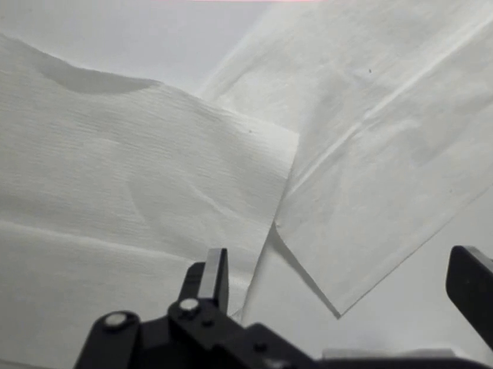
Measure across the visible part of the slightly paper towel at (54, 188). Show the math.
True size ≈ 15.4 cm
Endpoints: (0, 358), (92, 71)
Apparent size = sqrt((92 - 0)^2 + (358 - 71)^2) = 301 px
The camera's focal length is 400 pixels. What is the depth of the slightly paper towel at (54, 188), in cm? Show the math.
Distance = focal length * true size / apparent size = 400 * 15.4 / 301 = 20.5 cm
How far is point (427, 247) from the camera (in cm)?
24.5
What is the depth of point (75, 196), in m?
0.196
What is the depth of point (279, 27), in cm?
19.4
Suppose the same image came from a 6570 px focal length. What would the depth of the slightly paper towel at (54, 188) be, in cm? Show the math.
Distance = focal length * true size / apparent size = 6570 * 15.4 / 301 = 336.1 cm
